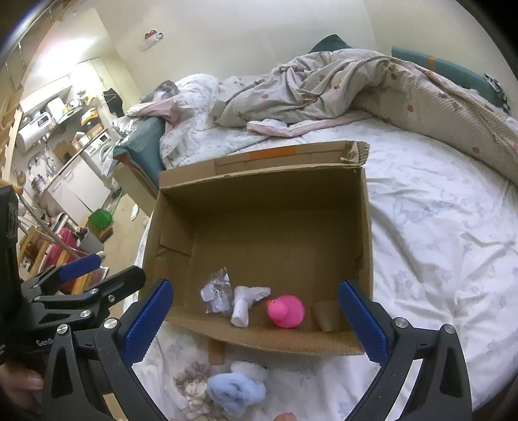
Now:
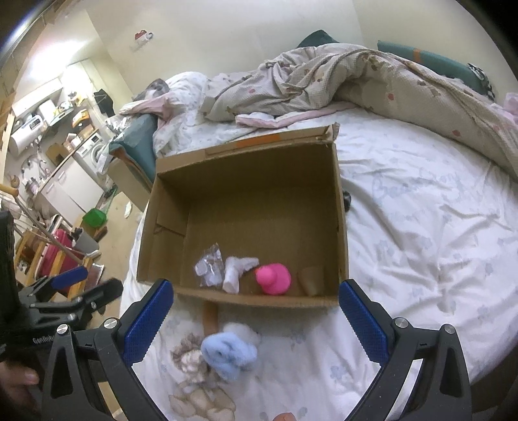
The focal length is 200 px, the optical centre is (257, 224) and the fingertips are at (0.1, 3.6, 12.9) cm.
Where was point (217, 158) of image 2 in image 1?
[226, 176]
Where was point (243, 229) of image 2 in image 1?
[254, 254]
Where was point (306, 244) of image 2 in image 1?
[322, 274]
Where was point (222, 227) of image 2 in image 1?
[231, 250]
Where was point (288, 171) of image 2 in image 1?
[307, 193]
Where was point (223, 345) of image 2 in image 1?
[230, 386]
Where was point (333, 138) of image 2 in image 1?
[360, 160]
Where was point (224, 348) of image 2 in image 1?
[232, 390]
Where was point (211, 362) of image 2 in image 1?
[218, 401]
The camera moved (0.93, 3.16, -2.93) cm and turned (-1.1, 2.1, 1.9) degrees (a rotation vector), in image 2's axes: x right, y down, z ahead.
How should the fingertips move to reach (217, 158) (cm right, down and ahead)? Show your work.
Same point in image 1: (226, 176)
Lens distortion: too large to triangulate
Estimated depth ≈ 26.0 cm
Right of the camera ≈ -5.6 cm
Down from the camera ≈ -9.1 cm
Offset = (right, down, depth) - fingertips = (-5.6, -9.1, 26.0) - (0.1, 3.6, 12.9) = (-5.7, -12.7, 13.1) cm
Between the fingers? no
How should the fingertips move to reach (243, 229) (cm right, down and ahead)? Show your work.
Same point in image 1: (254, 254)
Lens distortion: small
Corrected for the turn = (254, 254) rotated by (1.1, -2.1, -1.9) degrees = (248, 250)
Shift in y = 250 - 229 = 21 px
Pixels from centre = 250 - 224 = 26 px
Depth = (focal length · move down - pixels from centre · move ahead) / shift = (200 · 3.16 - 26 · (-2.93)) / 21 = (632 - (-76.18)) / 21 = 708.18 / 21 = 33.7 cm
Right of the camera = (x - centre x) · depth / focal length = (243 - 257) · 33.7 / 200 = -2.4 cm
Down from the camera = (y - centre y) · depth / focal length = (229 - 224) · 33.7 / 200 = 0.8 cm
Offset = (right, down, depth) - fingertips = (-2.4, 0.8, 33.7) - (0.1, 3.6, 12.9) = (-2.5, -2.8, 20.8) cm
Between the fingers? no
